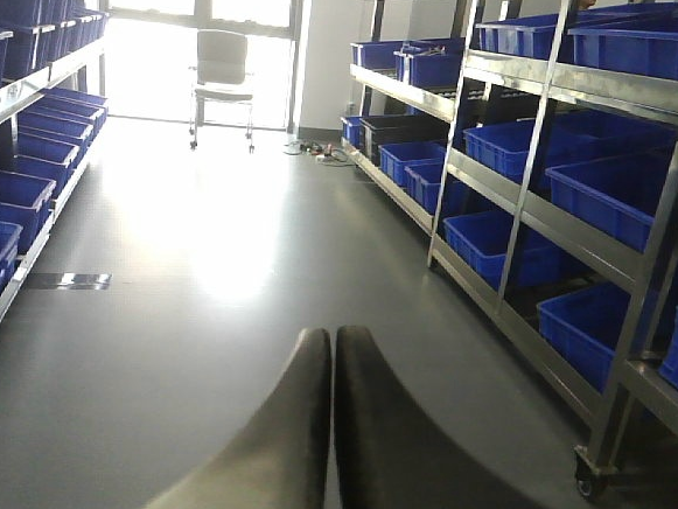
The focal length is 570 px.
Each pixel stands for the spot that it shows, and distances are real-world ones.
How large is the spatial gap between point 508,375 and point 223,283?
3.734 ft

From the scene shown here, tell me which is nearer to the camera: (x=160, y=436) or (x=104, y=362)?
(x=160, y=436)

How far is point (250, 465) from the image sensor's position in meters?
0.071

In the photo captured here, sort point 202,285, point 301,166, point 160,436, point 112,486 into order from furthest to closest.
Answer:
point 301,166
point 202,285
point 160,436
point 112,486

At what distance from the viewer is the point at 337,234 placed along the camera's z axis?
9.929 ft

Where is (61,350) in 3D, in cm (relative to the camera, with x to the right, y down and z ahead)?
(-84.0, 29.0, 177.2)

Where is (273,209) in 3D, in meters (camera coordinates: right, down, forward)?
(-0.374, -0.259, 3.301)

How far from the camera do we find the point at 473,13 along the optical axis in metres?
2.283

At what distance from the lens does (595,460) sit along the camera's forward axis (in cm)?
143.6

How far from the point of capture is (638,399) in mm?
1298

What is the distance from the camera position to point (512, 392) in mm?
1843

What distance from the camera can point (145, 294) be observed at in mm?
2179

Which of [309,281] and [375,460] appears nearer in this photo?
[375,460]

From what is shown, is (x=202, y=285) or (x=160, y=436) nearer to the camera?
(x=160, y=436)

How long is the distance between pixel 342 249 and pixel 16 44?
1.621 meters

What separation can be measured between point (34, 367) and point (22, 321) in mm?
288

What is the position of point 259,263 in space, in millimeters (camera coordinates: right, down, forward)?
(-351, 39, 2566)

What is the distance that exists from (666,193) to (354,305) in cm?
128.9

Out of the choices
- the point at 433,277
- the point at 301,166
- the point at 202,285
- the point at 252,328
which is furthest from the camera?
the point at 301,166

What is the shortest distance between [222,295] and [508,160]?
3.849 feet

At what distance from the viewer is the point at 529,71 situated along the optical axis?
6.175ft

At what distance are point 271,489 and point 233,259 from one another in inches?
100.54

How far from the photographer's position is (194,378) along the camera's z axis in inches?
67.94
